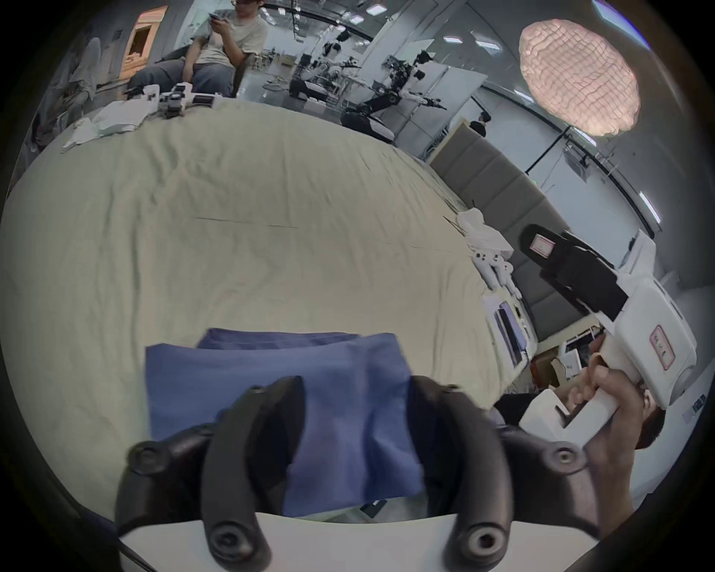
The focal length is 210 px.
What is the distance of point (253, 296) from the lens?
0.222 metres

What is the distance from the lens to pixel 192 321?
0.171 metres

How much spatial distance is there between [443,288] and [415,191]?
1.373 ft

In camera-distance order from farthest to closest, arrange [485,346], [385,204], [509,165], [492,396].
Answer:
[509,165]
[385,204]
[485,346]
[492,396]

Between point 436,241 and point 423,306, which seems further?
point 436,241

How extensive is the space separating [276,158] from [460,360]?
0.559m

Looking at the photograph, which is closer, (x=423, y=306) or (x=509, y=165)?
(x=423, y=306)

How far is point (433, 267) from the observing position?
453 millimetres

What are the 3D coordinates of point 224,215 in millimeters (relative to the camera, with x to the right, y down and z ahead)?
(-192, -102, 255)

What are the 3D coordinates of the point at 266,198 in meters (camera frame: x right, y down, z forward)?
(-0.153, -0.147, 0.314)

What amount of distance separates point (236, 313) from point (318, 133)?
68.9 cm

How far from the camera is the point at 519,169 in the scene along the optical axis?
667 mm

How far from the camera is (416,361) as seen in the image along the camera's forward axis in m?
0.288

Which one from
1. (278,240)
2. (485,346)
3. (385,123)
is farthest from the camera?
(385,123)

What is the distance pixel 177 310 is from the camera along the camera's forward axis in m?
0.166

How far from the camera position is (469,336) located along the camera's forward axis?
1.270 ft

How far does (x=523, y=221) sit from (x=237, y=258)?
0.992m

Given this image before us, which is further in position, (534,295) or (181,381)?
(534,295)

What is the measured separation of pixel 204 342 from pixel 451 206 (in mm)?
921

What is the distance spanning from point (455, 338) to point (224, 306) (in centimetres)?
37.2

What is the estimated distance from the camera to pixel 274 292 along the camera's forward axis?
238 millimetres

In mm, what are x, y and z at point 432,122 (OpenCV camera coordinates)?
(1028, -2259, 2210)

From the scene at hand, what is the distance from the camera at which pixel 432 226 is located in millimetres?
580
